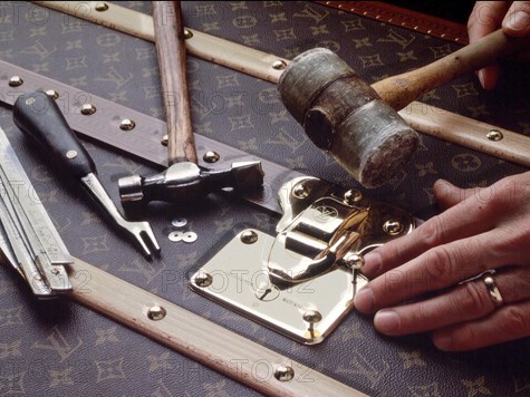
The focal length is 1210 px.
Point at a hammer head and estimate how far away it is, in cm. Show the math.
Location: (346, 116)
Edges: (291, 61), (397, 168)
Span in pixels = √((397 − 291)² + (168 − 61)²) = 151 px
Actual span ≈ 8.9 cm
Distance = focal length × actual span / span in pixels = 1210 × 8.9 / 151 = 71.3 cm
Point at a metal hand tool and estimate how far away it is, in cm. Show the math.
Location: (74, 158)
Edges: (20, 96), (152, 252)
Span in pixels = √((152 − 20)² + (252 − 96)²) = 204 px
Actual span ≈ 12.8 cm
Distance = focal length × actual span / span in pixels = 1210 × 12.8 / 204 = 75.9 cm
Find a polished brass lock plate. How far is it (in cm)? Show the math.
Location: (270, 299)
Edges: (203, 265), (346, 312)
Span in pixels = √((346 − 203)² + (312 − 265)²) = 151 px
Actual span ≈ 8.6 cm
Distance = focal length × actual span / span in pixels = 1210 × 8.6 / 151 = 68.9 cm
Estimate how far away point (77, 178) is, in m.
0.745
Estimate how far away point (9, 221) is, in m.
0.724
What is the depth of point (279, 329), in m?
0.673
